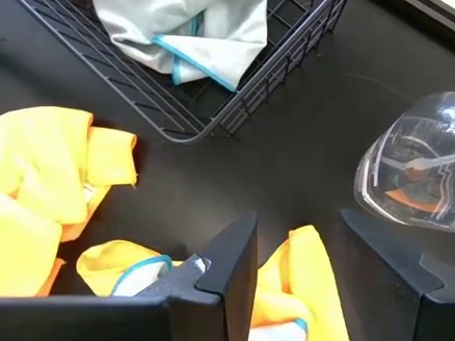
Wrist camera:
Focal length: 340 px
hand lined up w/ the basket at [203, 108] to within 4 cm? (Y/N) N
